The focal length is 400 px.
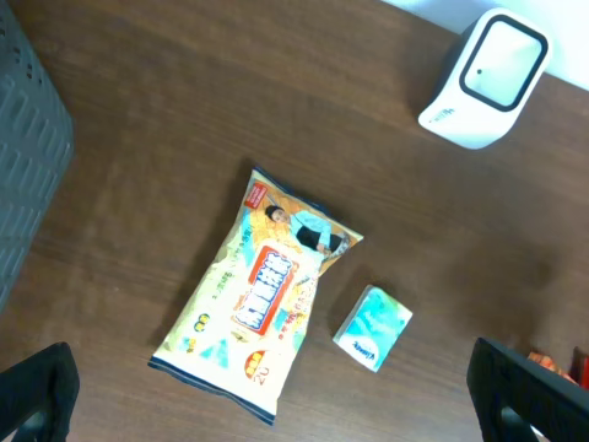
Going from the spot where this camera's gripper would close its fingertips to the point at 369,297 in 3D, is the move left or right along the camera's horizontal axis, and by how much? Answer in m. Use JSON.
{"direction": "right", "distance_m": 0.086}

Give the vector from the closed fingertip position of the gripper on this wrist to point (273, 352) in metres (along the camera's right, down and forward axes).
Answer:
(-0.016, 0.098, 0.302)

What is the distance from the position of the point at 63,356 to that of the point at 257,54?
43.5 centimetres

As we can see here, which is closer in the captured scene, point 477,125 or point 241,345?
point 241,345

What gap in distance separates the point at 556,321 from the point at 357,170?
315mm

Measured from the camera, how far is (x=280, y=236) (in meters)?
0.40

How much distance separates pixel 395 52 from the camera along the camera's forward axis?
1.636 feet

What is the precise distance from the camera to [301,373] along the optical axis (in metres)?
0.43

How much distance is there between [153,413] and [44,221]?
0.739 feet

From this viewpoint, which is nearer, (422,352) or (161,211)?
(161,211)

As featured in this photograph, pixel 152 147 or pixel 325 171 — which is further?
pixel 325 171

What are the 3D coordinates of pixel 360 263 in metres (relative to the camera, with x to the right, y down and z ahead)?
(0.075, 0.048, 0.461)

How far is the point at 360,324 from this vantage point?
0.42m

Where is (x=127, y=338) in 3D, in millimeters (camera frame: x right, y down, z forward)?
(-172, 120, 399)

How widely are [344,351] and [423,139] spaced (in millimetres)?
270

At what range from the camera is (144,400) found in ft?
1.30

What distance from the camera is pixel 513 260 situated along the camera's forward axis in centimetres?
50.3

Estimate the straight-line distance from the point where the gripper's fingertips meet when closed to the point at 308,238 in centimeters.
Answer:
31.2

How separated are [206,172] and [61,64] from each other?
19.2 cm

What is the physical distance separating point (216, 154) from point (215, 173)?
0.073ft

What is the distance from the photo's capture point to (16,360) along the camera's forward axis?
376 millimetres

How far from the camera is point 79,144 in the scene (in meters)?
0.41

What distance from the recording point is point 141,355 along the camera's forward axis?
40.1cm

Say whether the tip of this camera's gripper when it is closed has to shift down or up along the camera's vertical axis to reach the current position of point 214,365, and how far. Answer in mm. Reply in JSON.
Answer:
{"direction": "down", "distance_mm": 108}

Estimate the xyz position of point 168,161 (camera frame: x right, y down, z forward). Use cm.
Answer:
(-13.7, -6.5, 42.6)
